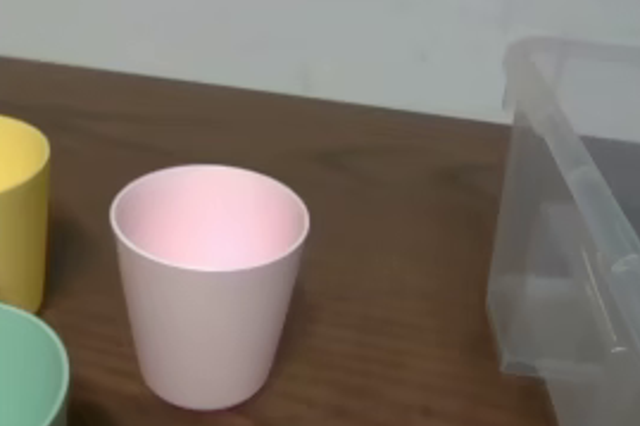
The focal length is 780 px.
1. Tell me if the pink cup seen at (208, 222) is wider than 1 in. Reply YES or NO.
YES.
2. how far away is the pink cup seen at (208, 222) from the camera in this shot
Approx. 342 mm.
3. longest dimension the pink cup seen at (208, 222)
Approx. 103 mm.
